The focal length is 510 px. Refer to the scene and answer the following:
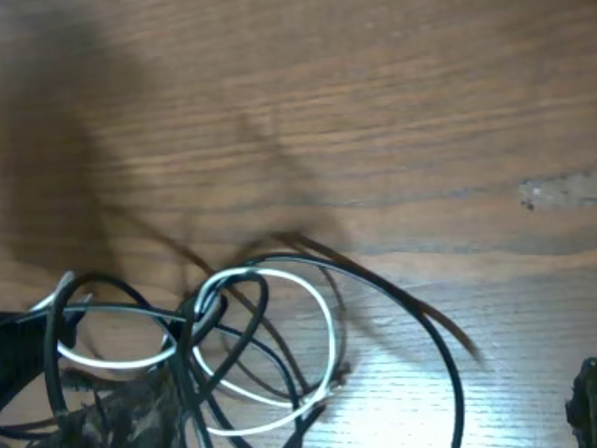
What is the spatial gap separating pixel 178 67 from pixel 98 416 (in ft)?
0.880

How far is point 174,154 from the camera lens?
1.047ft

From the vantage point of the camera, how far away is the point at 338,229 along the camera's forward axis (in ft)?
0.920

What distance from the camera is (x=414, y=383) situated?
0.884 feet

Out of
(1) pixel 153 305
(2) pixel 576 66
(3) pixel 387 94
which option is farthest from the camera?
(1) pixel 153 305

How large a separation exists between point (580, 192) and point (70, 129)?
0.311 m

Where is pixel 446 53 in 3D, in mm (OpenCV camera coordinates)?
(75, -86, 249)

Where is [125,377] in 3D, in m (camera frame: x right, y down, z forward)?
(-0.114, 0.102, 0.349)

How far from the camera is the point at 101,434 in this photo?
2.92 inches

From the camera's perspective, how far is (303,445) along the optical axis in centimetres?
30.0

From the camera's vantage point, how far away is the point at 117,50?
330 millimetres

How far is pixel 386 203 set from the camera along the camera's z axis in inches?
10.55

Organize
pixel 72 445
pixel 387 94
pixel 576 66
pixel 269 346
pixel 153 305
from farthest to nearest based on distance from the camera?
pixel 153 305 > pixel 269 346 > pixel 387 94 > pixel 576 66 > pixel 72 445

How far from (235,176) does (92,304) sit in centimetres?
12.9

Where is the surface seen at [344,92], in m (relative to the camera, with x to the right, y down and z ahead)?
(0.025, -0.071, 0.273)

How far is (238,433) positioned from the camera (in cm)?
31.6

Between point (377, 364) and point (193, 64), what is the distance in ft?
0.670

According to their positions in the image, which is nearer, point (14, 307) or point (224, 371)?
point (224, 371)

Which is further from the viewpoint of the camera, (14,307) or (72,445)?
(14,307)

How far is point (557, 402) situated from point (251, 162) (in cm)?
21.1

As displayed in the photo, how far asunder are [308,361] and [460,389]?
8.8 cm

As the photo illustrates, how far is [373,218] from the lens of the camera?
0.891ft
